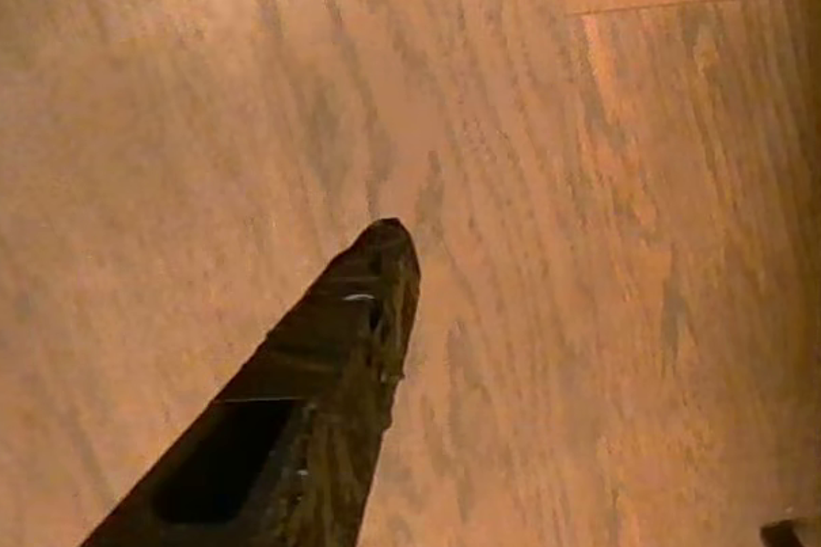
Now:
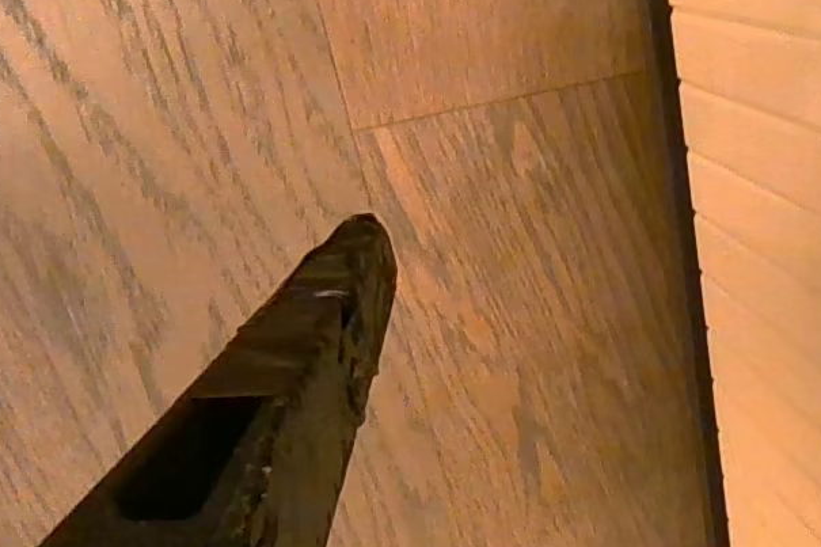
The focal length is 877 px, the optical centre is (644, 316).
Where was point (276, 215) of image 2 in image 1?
[494, 80]
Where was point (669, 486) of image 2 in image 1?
[788, 378]
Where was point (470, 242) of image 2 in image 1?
[648, 126]
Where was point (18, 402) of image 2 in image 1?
[274, 213]
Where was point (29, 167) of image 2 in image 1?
[312, 16]
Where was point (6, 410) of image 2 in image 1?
[264, 219]
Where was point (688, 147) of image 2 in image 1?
out of view
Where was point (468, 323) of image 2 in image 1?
[636, 199]
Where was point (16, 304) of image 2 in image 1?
[286, 130]
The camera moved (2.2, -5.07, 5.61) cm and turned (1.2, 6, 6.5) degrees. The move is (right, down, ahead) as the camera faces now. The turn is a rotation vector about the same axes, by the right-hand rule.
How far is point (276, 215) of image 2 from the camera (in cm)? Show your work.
Match in image 1: (494, 80)
Lens distortion: small
With the camera's turn undone = (494, 80) rotated by (-1.2, -6, -6.5) degrees = (373, 118)
Disparity in x = 373 - 276 = 97 px
Pixels from centre = 373 - 644 = -271 px
Depth = (focal length * move right - pixels from centre * move ahead) / disparity = (877 * 2.2 - (-271) * 5.61) / 97 = (1929.4 - (-1520.31)) / 97 = 3449.71 / 97 = 35.6 cm
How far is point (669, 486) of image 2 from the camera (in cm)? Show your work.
Match in image 1: (788, 378)
Lens distortion: small
With the camera's turn undone = (788, 378) rotated by (-1.2, -6, -6.5) degrees = (702, 384)
Disparity in y = 384 - 486 = -102 px
Pixels from centre = 384 - 316 = 68 px
Depth = (focal length * move down - pixels from centre * move ahead) / disparity = (877 * (-5.07) - 68 * 5.61) / (-102) = (-4446.39 - 381.48) / (-102) = -4827.87 / (-102) = 47.3 cm
